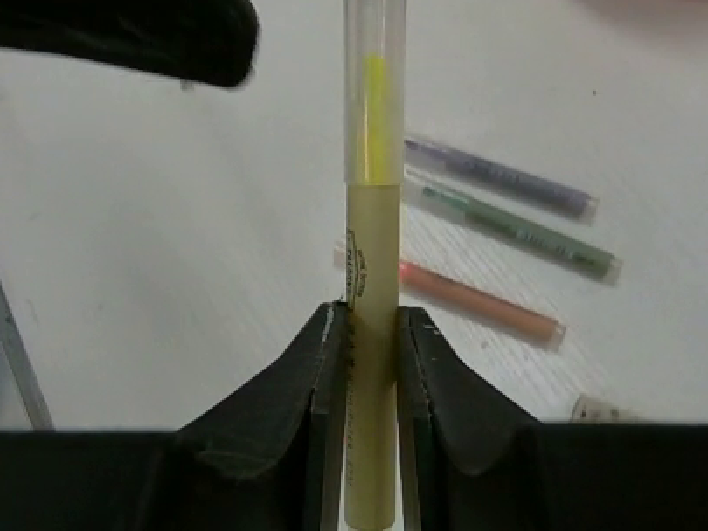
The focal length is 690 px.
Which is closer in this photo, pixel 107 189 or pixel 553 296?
pixel 553 296

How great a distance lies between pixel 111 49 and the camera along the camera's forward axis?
0.10 metres

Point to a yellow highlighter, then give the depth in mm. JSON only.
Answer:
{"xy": [373, 227], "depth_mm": 138}

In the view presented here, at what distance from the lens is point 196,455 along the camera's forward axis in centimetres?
4.2

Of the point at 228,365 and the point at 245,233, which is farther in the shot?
the point at 245,233

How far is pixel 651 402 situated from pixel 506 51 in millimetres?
213

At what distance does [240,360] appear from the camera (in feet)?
1.10

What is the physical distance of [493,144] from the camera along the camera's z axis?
372 millimetres

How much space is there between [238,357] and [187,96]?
0.17 m

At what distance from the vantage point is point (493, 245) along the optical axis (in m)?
0.35

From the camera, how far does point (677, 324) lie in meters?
0.32

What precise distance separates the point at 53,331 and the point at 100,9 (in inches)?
11.16

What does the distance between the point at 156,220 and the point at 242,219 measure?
47mm

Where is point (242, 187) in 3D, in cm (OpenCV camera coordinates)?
(-6.1, -4.3, 37.4)

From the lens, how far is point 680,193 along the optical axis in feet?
1.15

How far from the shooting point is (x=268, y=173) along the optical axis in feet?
1.24

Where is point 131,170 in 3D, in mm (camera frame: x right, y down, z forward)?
(-124, -54, 386)

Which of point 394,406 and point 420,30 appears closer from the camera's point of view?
point 394,406
